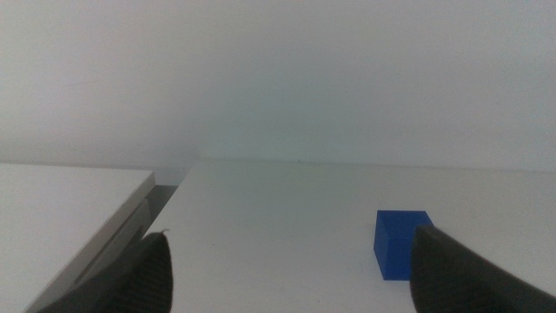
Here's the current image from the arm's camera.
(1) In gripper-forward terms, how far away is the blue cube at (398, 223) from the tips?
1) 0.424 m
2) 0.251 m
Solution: 2
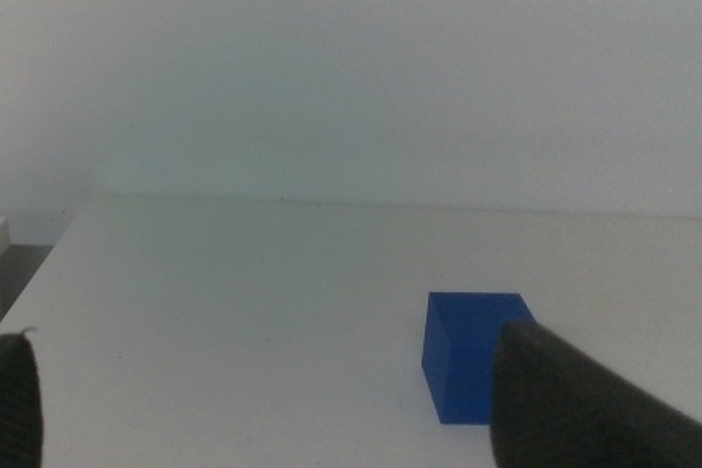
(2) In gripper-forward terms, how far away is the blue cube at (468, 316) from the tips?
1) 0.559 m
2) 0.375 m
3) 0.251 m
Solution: 3
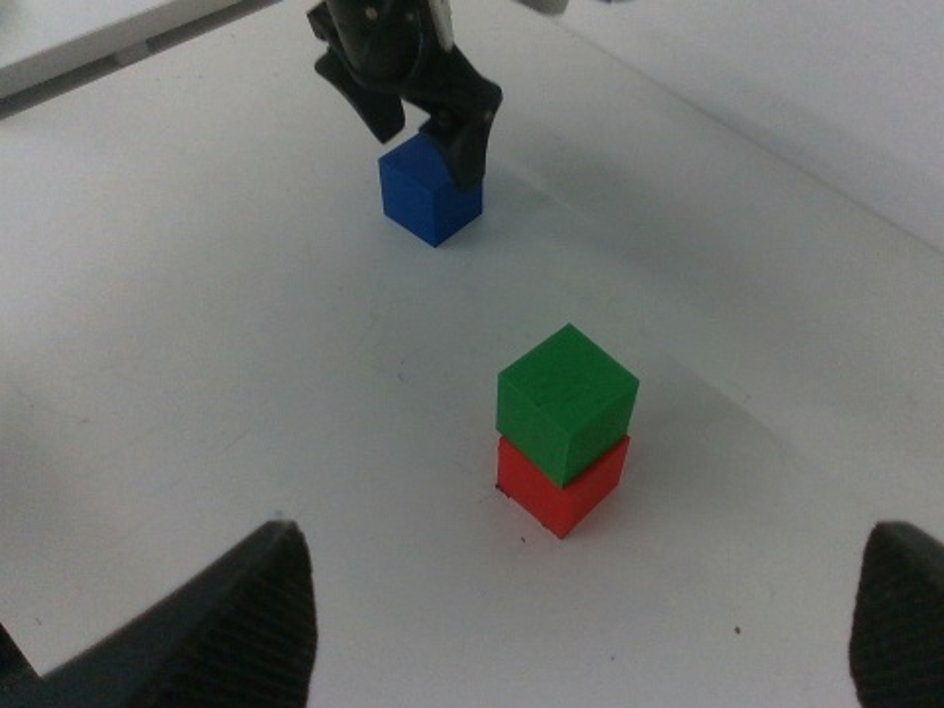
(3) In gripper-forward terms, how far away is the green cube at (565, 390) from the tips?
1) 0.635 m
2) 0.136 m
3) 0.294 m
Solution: 3
